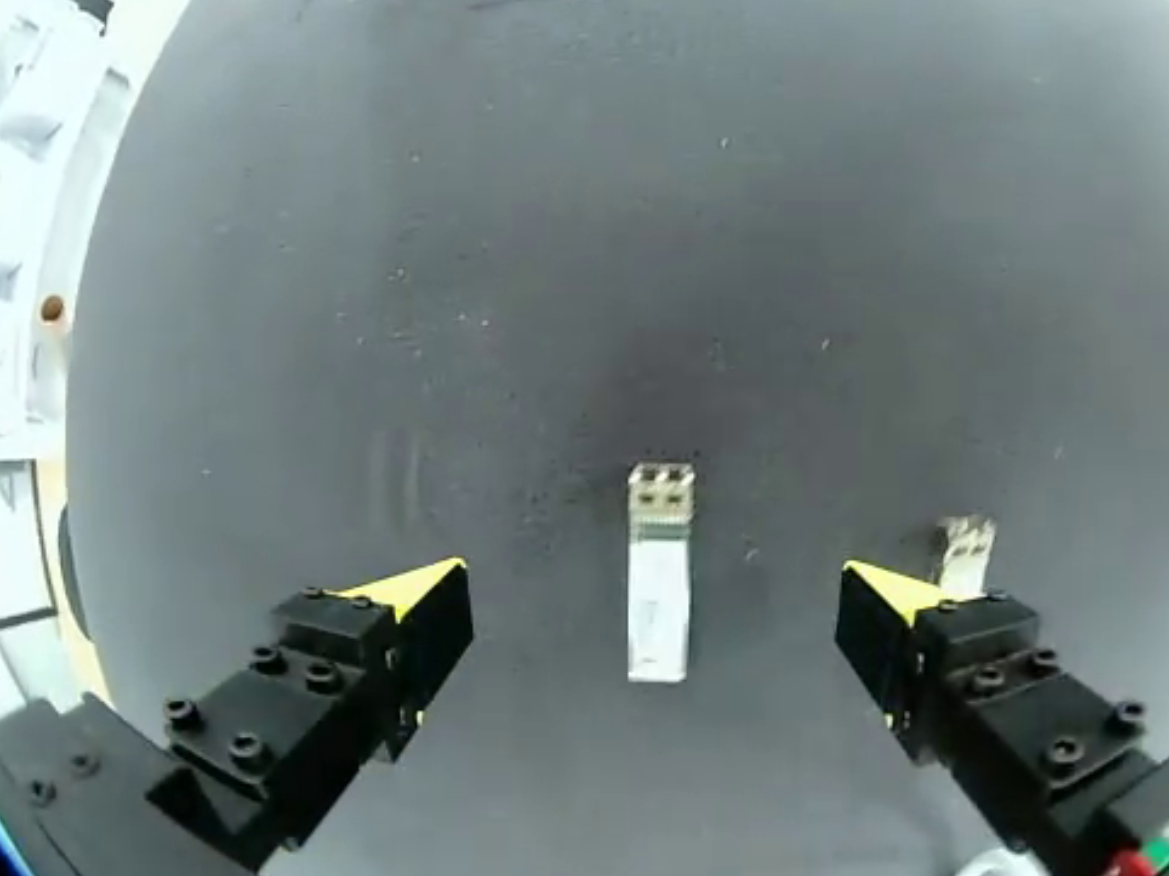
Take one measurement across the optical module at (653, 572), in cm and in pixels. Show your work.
Real size ≈ 1.5 cm
Endpoints: (629, 572), (690, 573)
Size in the image = √((690 − 629)² + (573 − 572)²) = 61 px
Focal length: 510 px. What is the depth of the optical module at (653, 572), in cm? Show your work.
Distance = focal length × real size / size in the image = 510 × 1.5 / 61 = 12.5 cm
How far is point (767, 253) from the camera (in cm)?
12.8
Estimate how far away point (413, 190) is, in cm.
13.7
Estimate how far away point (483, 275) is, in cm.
13.3
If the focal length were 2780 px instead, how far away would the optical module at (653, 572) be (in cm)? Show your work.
Distance = focal length × real size / size in the image = 2780 × 1.5 / 61 = 68.4 cm
